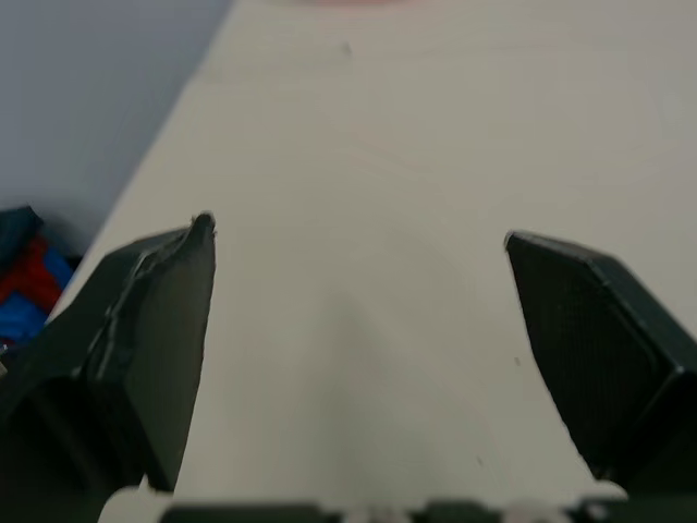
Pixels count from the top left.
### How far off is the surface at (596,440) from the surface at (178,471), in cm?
6.9 centimetres

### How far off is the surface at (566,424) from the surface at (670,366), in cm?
2.6 centimetres

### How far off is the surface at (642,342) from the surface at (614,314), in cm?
0.6 centimetres

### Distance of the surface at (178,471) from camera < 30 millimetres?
Nope

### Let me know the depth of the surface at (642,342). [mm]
60 millimetres

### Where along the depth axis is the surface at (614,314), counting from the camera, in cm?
6.4 centimetres

